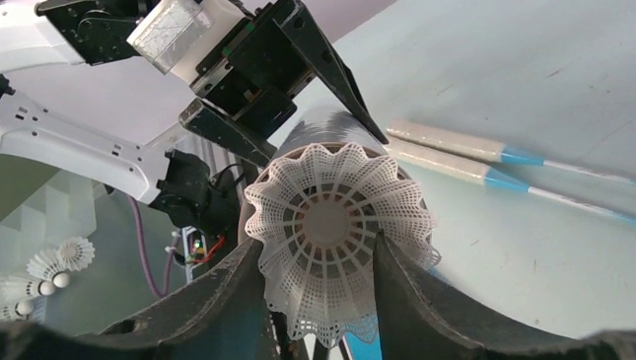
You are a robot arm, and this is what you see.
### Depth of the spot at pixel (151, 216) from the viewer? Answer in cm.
78.7 centimetres

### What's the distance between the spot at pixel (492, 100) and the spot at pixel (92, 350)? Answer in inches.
23.6 inches

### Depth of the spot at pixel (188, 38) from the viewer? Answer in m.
0.245 metres

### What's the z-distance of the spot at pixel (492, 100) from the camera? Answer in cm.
56.8 centimetres

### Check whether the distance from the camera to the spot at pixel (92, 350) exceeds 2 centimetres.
yes

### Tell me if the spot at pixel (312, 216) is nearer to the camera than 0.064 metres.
no

